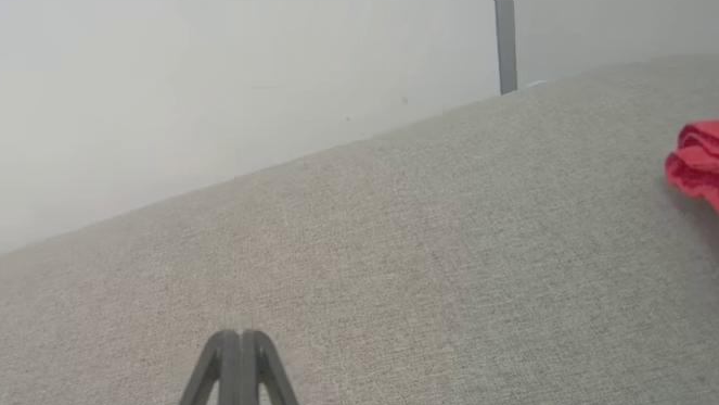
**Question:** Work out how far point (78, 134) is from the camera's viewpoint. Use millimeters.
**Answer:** 587 millimeters

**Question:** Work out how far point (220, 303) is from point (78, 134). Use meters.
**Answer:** 0.414 meters

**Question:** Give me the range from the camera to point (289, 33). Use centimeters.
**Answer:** 58.9 centimeters

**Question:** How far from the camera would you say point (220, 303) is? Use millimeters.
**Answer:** 292 millimeters

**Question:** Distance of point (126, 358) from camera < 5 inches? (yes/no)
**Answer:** no

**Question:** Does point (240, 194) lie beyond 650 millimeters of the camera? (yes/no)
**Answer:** no

